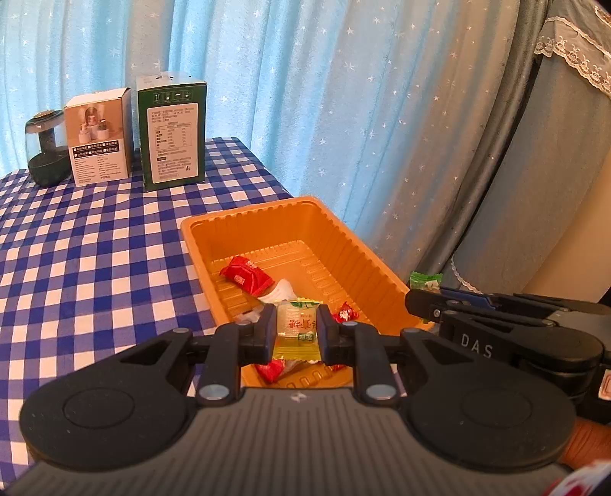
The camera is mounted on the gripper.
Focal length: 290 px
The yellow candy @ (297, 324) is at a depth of 13.8 cm.
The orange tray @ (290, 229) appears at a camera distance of 44.6 cm.
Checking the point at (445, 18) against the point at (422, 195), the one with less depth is the point at (445, 18).
